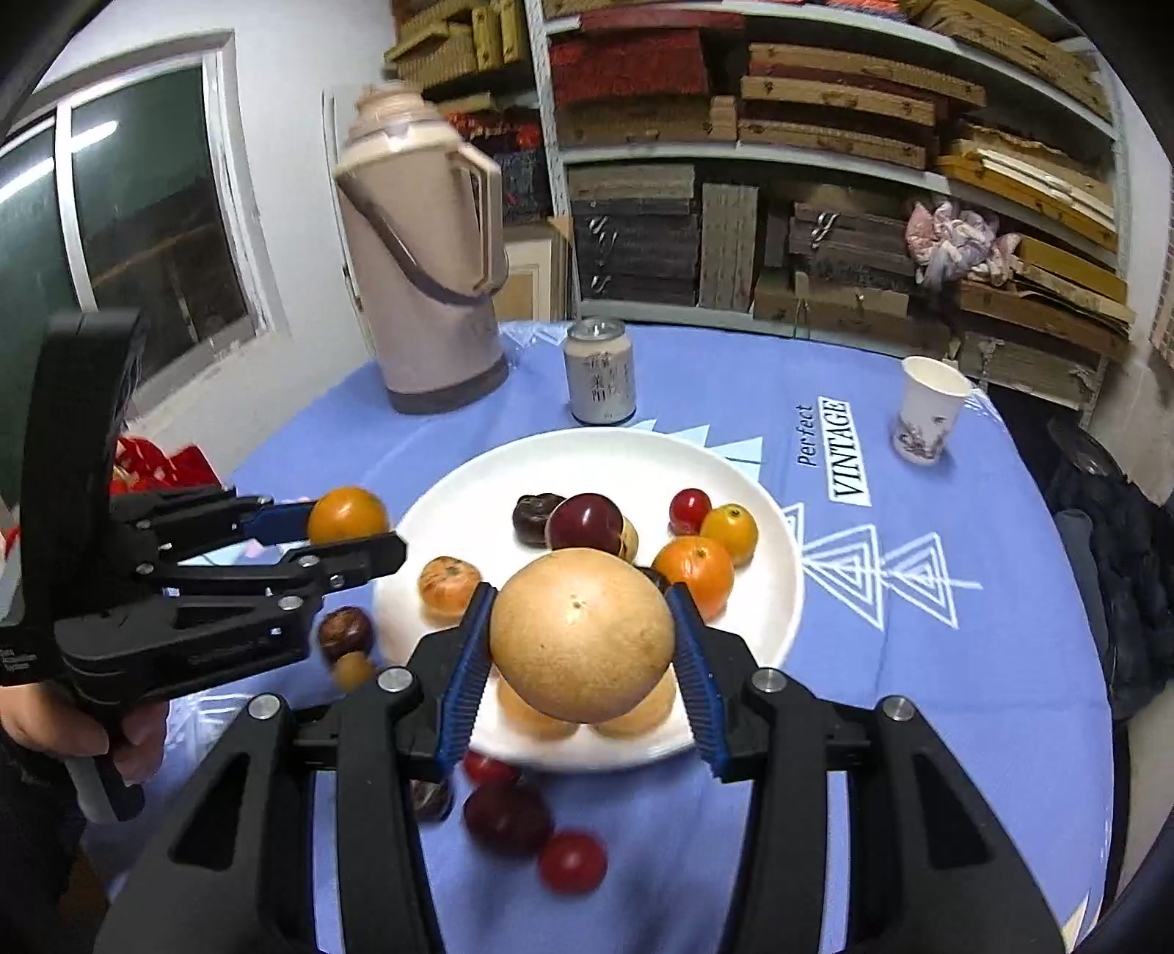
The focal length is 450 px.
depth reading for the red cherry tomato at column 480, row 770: 7.0 in
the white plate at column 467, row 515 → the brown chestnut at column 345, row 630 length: 4.8 in
